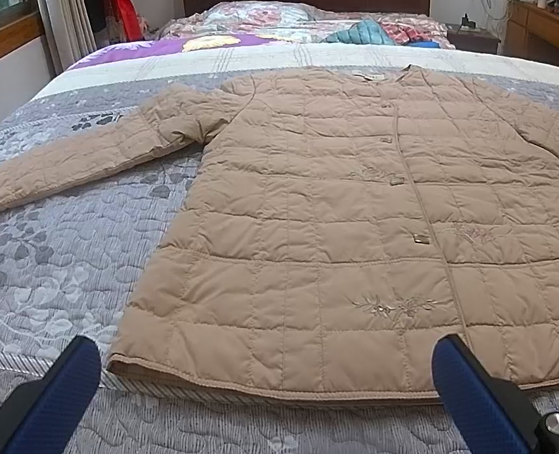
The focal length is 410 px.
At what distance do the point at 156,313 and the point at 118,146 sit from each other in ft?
1.02

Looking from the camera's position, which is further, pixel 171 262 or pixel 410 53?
pixel 410 53

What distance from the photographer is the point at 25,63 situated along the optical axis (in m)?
1.60

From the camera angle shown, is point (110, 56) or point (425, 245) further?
point (110, 56)

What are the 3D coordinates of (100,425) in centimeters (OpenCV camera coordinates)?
(-12.7, 14.2, 24.2)

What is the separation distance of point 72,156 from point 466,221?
51.3 centimetres

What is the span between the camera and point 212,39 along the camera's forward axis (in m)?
1.27

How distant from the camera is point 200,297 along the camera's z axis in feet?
1.00

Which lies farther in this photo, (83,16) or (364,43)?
(83,16)

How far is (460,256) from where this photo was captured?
0.32 m

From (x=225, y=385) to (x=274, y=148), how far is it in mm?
294

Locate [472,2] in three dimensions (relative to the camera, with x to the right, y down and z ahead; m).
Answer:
(1.536, -1.773, 2.563)

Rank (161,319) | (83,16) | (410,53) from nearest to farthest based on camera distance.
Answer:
(161,319), (410,53), (83,16)

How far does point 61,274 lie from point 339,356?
28.3 cm

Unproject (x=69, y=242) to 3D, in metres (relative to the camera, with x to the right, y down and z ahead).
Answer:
(-0.230, 0.017, 0.402)

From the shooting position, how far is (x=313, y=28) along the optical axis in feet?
6.97

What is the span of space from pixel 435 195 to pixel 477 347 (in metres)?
0.18

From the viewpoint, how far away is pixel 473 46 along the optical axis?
8.162ft

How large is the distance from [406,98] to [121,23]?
220.6 cm

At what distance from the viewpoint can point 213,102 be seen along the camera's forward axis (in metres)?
0.56

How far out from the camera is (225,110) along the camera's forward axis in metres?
0.55

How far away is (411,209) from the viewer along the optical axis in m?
0.37

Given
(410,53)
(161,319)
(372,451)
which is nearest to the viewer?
(372,451)
